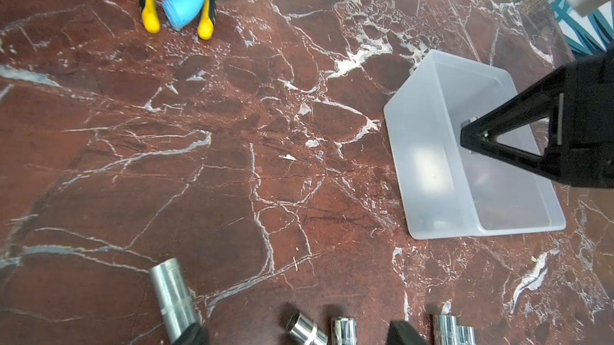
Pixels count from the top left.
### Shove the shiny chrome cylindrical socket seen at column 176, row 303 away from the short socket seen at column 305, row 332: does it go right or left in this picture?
left

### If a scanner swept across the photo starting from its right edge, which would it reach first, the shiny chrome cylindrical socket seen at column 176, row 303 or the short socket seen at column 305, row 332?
the short socket

